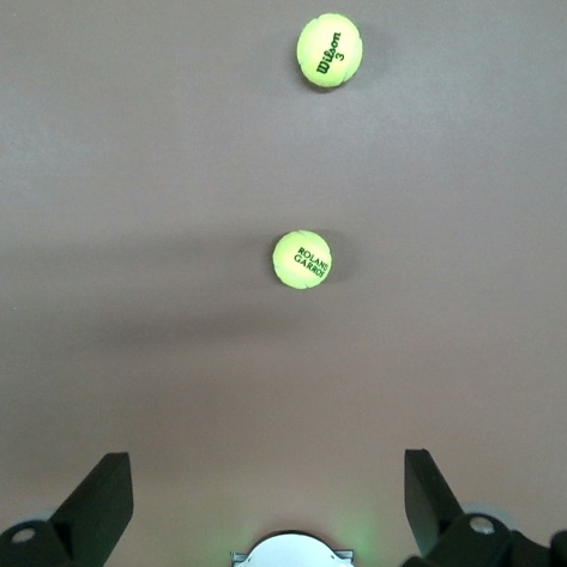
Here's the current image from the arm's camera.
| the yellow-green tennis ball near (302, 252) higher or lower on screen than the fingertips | higher |
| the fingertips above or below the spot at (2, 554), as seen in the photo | above |
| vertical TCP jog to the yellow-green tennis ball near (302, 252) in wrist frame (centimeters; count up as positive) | +5.9 |
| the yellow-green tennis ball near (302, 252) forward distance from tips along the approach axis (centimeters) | 37.1 |
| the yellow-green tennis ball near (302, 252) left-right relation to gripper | right |
